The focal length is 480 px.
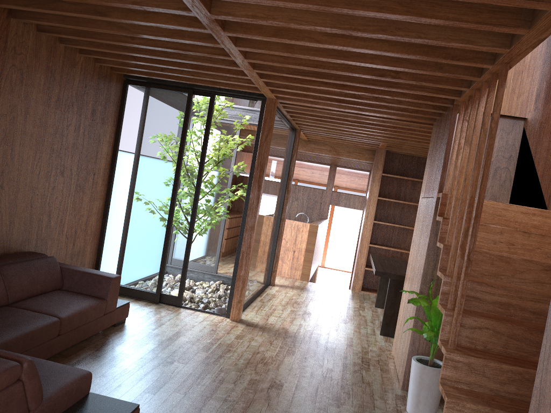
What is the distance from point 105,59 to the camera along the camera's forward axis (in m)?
4.48

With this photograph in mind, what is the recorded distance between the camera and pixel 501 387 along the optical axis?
253cm

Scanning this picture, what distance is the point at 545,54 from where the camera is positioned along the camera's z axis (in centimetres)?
432

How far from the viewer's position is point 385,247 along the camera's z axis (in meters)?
7.53

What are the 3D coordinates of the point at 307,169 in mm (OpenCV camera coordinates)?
(520, -851, 10249)

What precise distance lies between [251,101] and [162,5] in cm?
436

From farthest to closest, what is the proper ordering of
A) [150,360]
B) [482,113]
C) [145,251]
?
1. [145,251]
2. [150,360]
3. [482,113]

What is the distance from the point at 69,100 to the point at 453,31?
129 inches

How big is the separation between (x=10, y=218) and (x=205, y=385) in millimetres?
2019

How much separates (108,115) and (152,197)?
94cm

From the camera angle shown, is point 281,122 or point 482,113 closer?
point 482,113

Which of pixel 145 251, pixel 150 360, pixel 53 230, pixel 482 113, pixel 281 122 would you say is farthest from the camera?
pixel 281 122

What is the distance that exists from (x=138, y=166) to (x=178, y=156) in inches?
18.5

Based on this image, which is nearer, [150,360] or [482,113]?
[482,113]

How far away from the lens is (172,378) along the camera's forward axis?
3.29 m

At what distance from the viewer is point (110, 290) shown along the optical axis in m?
3.89

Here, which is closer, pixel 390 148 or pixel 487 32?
pixel 487 32

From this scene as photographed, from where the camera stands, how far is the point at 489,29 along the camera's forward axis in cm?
216

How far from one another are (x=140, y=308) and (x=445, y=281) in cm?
307

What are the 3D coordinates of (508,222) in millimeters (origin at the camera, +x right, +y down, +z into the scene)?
(1641, 99, 3473)

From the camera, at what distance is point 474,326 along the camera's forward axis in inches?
108

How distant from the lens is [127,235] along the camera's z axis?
5.08m

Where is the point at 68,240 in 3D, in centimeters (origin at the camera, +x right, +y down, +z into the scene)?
(-205, 30, 456)
